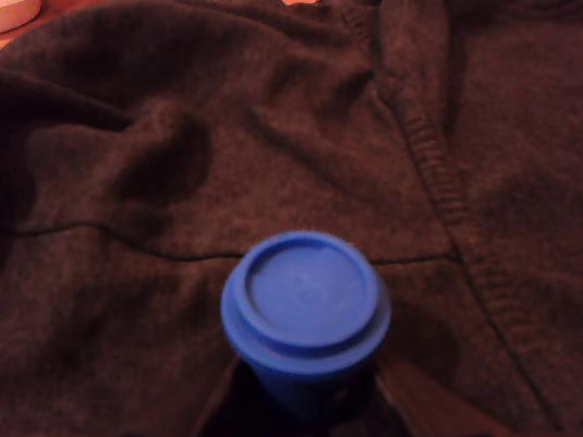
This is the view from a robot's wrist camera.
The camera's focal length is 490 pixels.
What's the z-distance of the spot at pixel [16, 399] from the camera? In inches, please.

It's 4.8in away.

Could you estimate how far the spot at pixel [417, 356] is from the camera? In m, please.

About 0.138m.

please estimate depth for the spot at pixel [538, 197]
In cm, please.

19.0cm from the camera.

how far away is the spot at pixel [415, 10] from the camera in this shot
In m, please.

Looks like 0.254m.

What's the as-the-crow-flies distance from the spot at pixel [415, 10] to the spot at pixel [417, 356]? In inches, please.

7.3in or so.

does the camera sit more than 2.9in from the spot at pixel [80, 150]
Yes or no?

Yes.

